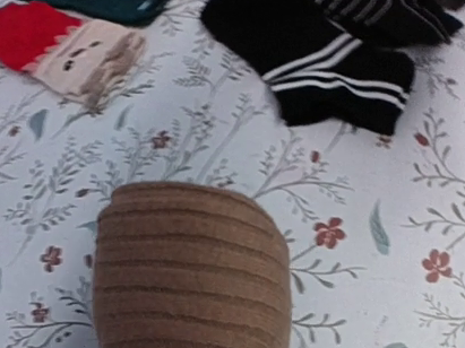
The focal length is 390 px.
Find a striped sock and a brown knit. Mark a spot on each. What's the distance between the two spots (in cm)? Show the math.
Striped sock: at (321, 74), depth ≈ 22.8 cm
Brown knit: at (194, 276), depth ≈ 8.5 cm
Gap across the image ≈ 13.5 cm
Depth gap = 22.8 - 8.5 = 14.3 cm
Total distance = sqrt(gap across the image^2 + depth gap^2) = sqrt(13.5^2 + 14.3^2) = 19.7 cm
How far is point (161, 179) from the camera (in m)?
0.239
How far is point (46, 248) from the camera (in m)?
0.240
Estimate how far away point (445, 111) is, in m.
0.206
